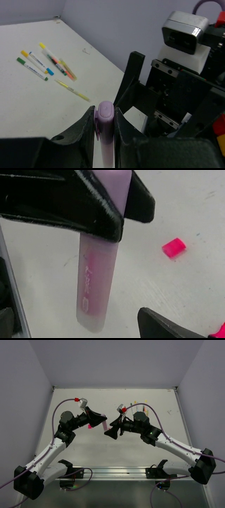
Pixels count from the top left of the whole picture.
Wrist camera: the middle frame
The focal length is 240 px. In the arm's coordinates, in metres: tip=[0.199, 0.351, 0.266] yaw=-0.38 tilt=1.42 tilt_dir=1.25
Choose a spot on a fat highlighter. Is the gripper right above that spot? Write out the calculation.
Fat highlighter: pixel (98, 269)
Going straight down, the gripper lands at: (80, 306)
Offset right in the image ≈ 0.021 m
Offset up in the image ≈ 0.009 m
Image right, in the arm's axes = (cos(yaw), sin(yaw)) = (cos(-0.38), sin(-0.38)) = (0.929, -0.371)
Image up, in the arm's axes = (-sin(yaw), cos(yaw)) = (0.371, 0.929)
Move = offset right * image right + offset up * image up = 0.021 * (0.929, -0.371) + 0.009 * (0.371, 0.929) = (0.023, 0.001) m
Target = tip + move = (0.199, 0.351) + (0.023, 0.001) = (0.222, 0.352) m
Length of the move = sqrt(0.023^2 + 0.001^2) = 0.023 m
Lined up (within 0.02 m)? 0.023 >= 0.02, so no
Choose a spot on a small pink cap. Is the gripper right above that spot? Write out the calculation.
Small pink cap: pixel (174, 248)
Going straight down, the gripper lands at: (80, 306)
Offset right in the image ≈ 0.079 m
Offset up in the image ≈ 0.181 m
Image right, in the arm's axes = (cos(yaw), sin(yaw)) = (cos(-0.38), sin(-0.38)) = (0.929, -0.371)
Image up, in the arm's axes = (-sin(yaw), cos(yaw)) = (0.371, 0.929)
Move = offset right * image right + offset up * image up = 0.079 * (0.929, -0.371) + 0.181 * (0.371, 0.929) = (0.141, 0.139) m
Target = tip + move = (0.199, 0.351) + (0.141, 0.139) = (0.340, 0.490) m
Length of the move = sqrt(0.141^2 + 0.139^2) = 0.198 m
Lined up (within 0.02 m)? 0.198 >= 0.02, so no
